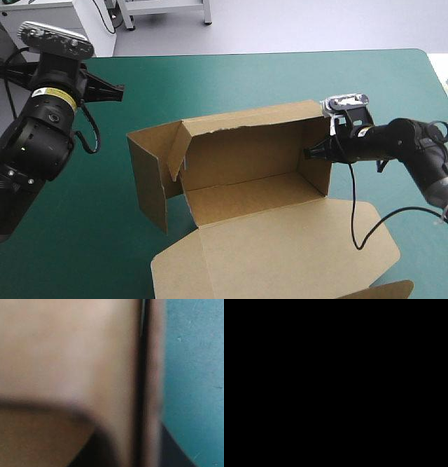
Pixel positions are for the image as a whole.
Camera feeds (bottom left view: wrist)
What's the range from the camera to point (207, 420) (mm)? 263 mm
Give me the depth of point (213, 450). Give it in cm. 26.0 cm
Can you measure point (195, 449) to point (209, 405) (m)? 0.034 m
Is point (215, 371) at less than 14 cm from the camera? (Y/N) N
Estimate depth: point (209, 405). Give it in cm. 26.4 cm
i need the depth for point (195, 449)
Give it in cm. 26.3 cm
